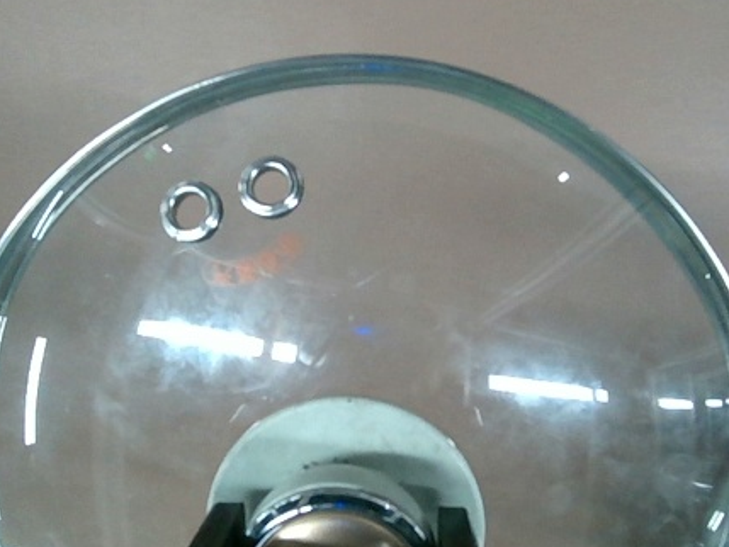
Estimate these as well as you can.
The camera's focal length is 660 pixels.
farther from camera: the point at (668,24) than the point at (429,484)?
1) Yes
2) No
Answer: 1
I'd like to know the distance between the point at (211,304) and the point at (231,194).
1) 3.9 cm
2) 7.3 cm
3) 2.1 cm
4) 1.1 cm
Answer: 1
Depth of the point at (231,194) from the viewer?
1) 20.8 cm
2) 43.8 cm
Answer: 1
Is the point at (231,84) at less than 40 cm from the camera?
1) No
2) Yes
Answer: 2
